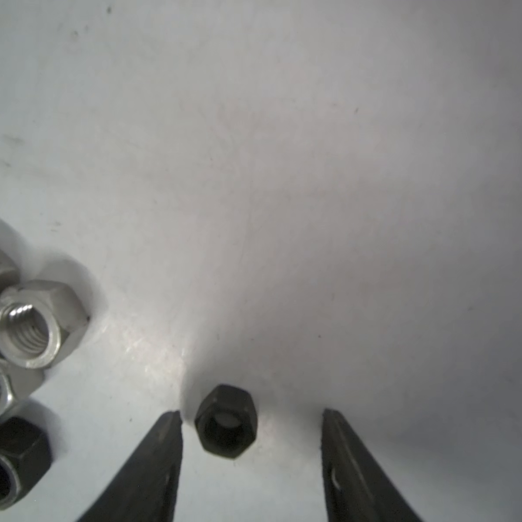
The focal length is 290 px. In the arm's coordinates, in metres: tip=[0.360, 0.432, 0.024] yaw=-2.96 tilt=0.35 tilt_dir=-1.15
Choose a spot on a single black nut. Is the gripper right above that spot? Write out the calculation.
Single black nut: at (226, 420)
Spot straight below the gripper: (256, 427)
Offset right in the picture ≈ -0.009 m
Offset up in the picture ≈ 0.004 m
Picture right, in the arm's axes = (cos(yaw), sin(yaw)) = (cos(-2.96), sin(-2.96)) = (-0.984, -0.181)
Picture up, in the arm's axes = (-sin(yaw), cos(yaw)) = (0.181, -0.984)
Move = offset right × picture right + offset up × picture up = -0.009 × (-0.984, -0.181) + 0.004 × (0.181, -0.984) = (0.010, -0.002) m
New position = tip + move = (0.360, 0.432) + (0.010, -0.002) = (0.370, 0.430) m
Distance to move = √(0.010² + (-0.002)²) = 0.010 m
Lined up (within 0.02 m)? 0.010 < 0.02, so yes
